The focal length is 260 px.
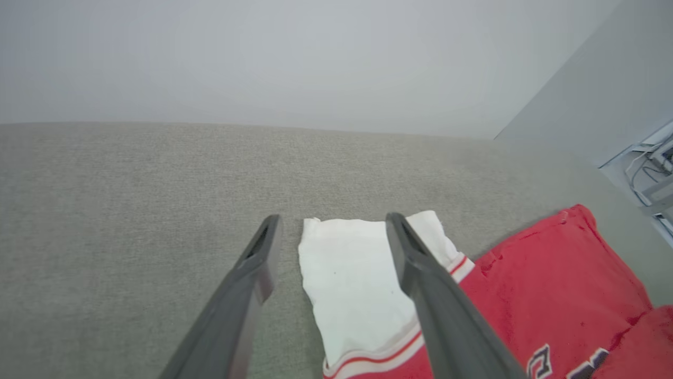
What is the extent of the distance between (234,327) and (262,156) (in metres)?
0.251

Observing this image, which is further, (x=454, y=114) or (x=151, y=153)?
(x=454, y=114)

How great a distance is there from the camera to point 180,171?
0.254m

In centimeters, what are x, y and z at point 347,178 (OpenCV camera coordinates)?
(1.3, -1.4, 30.2)

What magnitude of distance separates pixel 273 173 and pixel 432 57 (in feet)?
1.219

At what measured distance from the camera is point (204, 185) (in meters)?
0.250

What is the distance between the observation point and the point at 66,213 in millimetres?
205

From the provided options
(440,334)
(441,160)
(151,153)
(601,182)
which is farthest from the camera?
(601,182)

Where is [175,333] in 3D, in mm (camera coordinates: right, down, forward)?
(-106, 95, 173)

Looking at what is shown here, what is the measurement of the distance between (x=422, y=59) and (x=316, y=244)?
0.400 m

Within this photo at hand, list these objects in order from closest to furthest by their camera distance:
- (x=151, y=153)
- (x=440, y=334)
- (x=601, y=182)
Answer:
(x=440, y=334)
(x=151, y=153)
(x=601, y=182)

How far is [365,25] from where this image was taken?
1.256 feet

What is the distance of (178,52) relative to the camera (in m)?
0.337

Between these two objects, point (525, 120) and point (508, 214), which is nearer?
point (508, 214)

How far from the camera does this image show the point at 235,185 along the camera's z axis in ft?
0.850

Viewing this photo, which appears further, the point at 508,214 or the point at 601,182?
the point at 601,182

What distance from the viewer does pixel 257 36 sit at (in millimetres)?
351

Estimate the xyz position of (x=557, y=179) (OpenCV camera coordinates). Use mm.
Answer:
(374, -16, 437)

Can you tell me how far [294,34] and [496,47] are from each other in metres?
0.381

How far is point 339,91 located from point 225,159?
0.264 meters

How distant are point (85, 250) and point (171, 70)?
0.268m

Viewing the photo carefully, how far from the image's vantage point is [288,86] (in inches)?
16.76

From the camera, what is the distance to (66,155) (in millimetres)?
238
